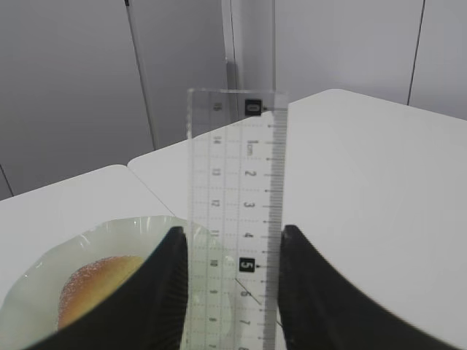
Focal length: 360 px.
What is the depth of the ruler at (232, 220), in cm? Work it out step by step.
Actual size ≈ 3.0 cm
Edges: (188, 219), (281, 222)
Size in the image = √((281 − 188)² + (222 − 219)²) = 93 px
Depth = focal length × actual size / size in the image = 360 × 3.0 / 93 = 11.6 cm
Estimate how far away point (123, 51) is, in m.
1.03
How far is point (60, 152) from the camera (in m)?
1.04
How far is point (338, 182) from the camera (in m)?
0.57
